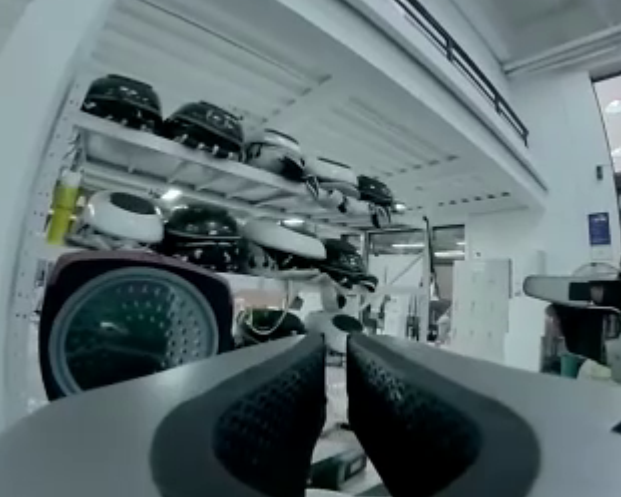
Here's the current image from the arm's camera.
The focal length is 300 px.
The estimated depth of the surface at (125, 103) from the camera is 85 cm.
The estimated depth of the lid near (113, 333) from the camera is 38 cm.
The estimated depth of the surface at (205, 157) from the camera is 106 cm.
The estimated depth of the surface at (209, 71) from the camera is 210 cm.
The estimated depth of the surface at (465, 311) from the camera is 453 cm.
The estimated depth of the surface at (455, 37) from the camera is 309 cm.
